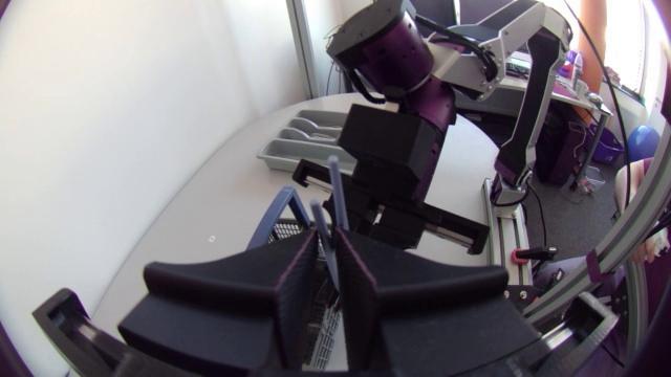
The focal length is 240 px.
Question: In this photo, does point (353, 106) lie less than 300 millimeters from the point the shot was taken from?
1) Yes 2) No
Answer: 1)

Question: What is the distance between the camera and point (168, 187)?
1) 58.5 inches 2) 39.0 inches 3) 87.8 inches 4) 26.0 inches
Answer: 4)

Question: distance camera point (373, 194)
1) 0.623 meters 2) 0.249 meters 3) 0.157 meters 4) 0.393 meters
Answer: 3)

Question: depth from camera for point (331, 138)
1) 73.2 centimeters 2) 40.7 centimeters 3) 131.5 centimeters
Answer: 1)

